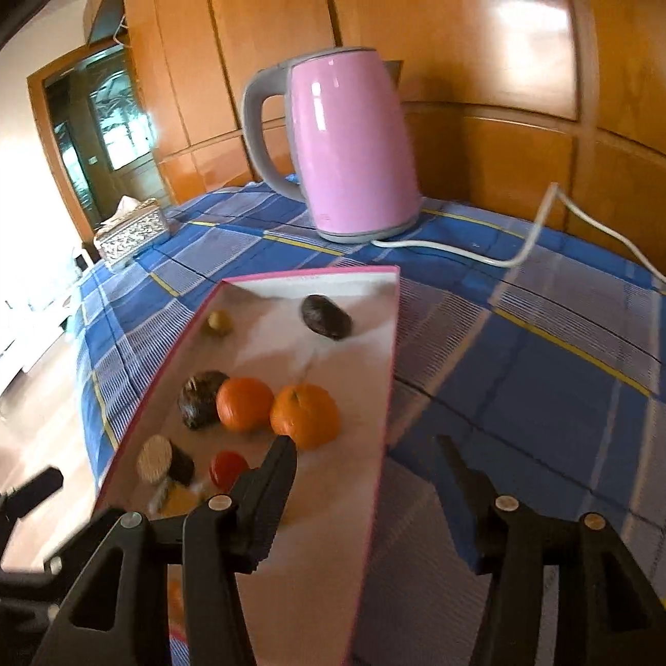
With fingers that open to 4.5 cm, is the small dark round fruit at x=326, y=317 too wide for the gripper to close around it?
(a) Yes (b) No
Answer: b
Please state whether the pink kettle is down or up from the small dark round fruit at x=326, y=317 in the image frame.
(a) down (b) up
Answer: b
